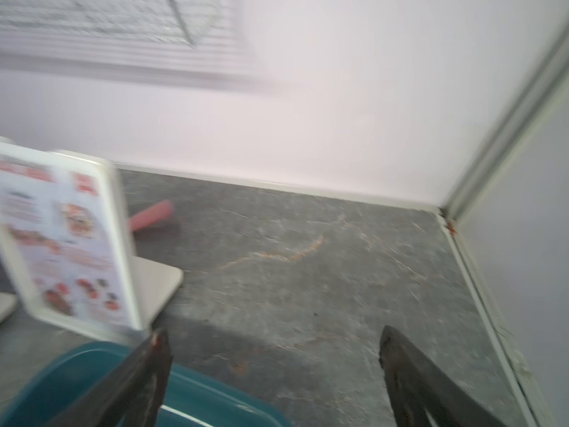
[request] After a pan to centre the pink cylinder at (151,216) that stops halfway, on which side of centre does the pink cylinder at (151,216) remain, left or right? Format: JSON
[reply] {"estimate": "left"}
[request] If the pink cylinder at (151,216) slid a bit leftward in the camera's view, would the room between it and the gripper become smaller or larger? Format: JSON
[reply] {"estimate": "larger"}
